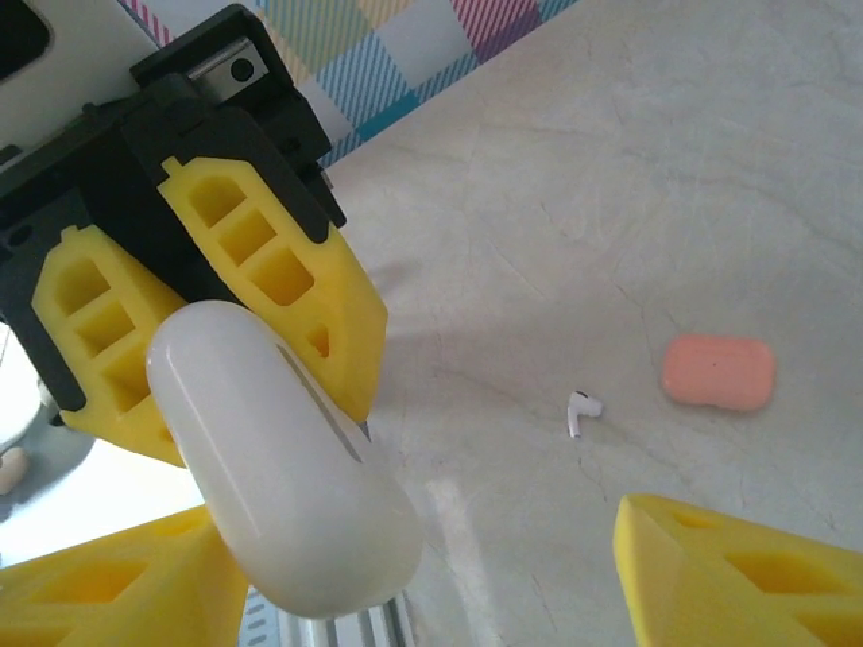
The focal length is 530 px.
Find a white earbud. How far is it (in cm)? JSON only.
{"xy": [583, 410], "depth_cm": 36.1}
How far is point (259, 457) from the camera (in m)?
0.078
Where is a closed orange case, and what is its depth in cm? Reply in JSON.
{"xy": [719, 371], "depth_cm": 31.6}
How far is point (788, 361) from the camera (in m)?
0.318
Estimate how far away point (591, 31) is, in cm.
52.9
